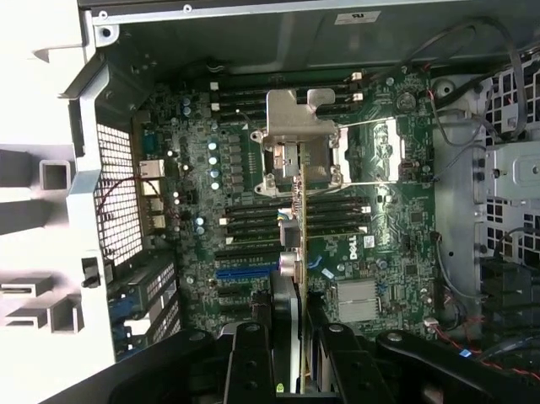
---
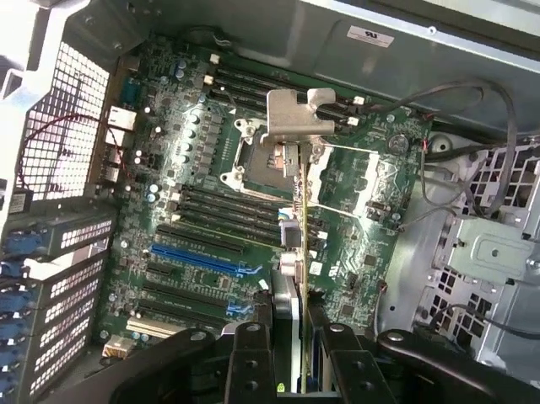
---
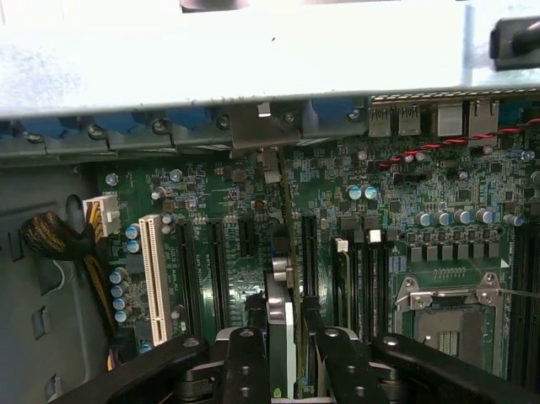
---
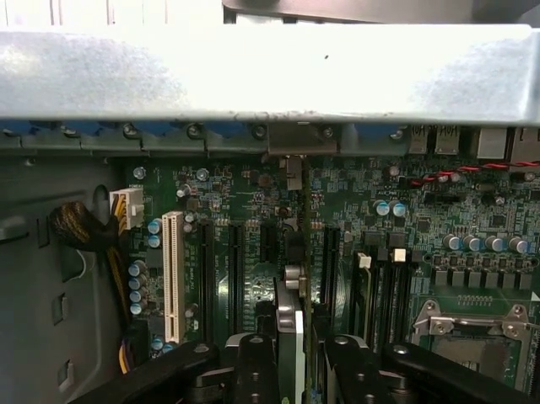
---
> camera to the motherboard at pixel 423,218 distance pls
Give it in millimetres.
209 millimetres
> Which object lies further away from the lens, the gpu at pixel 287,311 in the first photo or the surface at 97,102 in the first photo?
the surface at 97,102 in the first photo
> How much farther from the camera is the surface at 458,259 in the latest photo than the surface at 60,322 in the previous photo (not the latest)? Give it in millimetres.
29 millimetres
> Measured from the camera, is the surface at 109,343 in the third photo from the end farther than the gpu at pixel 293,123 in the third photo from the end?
yes
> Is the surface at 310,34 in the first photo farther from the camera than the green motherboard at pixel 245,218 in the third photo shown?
yes
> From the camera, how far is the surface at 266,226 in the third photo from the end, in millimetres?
339 millimetres
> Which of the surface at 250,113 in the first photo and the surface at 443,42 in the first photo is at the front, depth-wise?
the surface at 443,42 in the first photo
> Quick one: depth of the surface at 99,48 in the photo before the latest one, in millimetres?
62 millimetres
